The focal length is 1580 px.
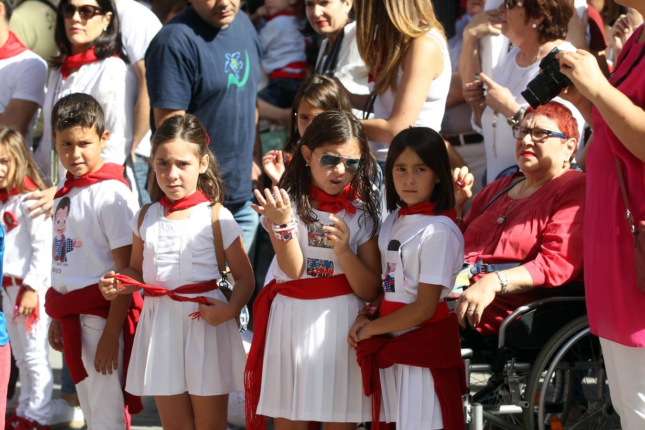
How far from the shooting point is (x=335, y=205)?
19.1 feet

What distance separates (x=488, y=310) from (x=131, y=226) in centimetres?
153

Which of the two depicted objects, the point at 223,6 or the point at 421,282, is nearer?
the point at 421,282

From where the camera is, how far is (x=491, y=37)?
29.6ft

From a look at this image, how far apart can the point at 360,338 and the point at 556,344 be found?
104cm

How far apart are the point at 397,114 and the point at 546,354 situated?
121 centimetres

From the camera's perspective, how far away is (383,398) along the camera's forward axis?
5.68m

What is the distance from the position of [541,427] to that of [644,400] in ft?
5.70

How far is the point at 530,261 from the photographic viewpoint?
257 inches

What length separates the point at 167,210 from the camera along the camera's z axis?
624 cm

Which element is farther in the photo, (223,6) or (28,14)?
(28,14)

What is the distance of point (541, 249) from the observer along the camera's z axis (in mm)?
6531

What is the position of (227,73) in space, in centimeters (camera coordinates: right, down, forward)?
(-52, -77, 853)

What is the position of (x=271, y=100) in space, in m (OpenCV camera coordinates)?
(-0.36, -0.81, 11.22)

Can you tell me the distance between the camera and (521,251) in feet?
21.6

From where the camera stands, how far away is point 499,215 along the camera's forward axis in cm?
697

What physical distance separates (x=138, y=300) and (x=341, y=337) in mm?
1349

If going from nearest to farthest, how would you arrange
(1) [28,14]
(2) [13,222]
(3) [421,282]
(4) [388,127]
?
1. (3) [421,282]
2. (4) [388,127]
3. (2) [13,222]
4. (1) [28,14]

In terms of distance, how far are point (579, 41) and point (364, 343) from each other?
10.9 ft

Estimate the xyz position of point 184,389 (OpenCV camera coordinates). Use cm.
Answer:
(-53, 67, 603)

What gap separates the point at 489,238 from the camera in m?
6.89

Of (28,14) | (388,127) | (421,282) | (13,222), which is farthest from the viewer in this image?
(28,14)

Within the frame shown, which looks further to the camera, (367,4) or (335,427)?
(367,4)
